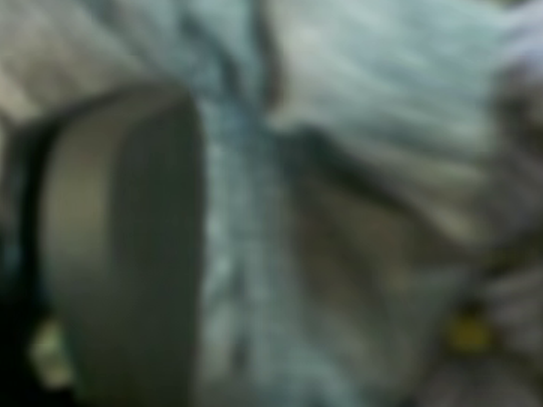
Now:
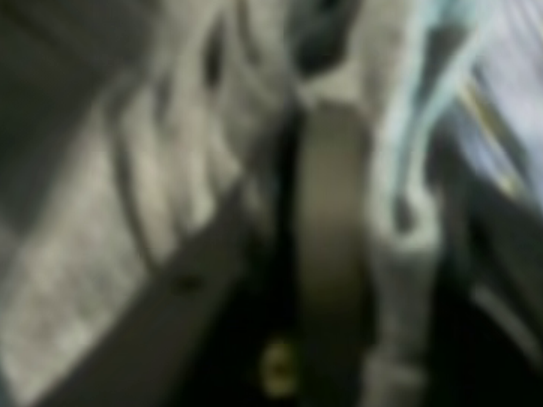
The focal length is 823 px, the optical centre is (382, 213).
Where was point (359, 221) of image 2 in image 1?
moved
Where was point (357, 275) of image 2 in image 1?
moved
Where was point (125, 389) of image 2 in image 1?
on the gripper
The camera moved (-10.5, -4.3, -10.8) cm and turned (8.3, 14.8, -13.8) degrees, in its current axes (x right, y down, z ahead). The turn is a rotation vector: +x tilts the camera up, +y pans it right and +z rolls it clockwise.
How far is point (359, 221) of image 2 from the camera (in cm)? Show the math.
Same point in image 1: it moved, so can't triangulate
Depth ≈ 9.4 cm
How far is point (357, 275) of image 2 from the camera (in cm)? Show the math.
Same point in image 1: it moved, so can't triangulate
Depth ≈ 9.5 cm
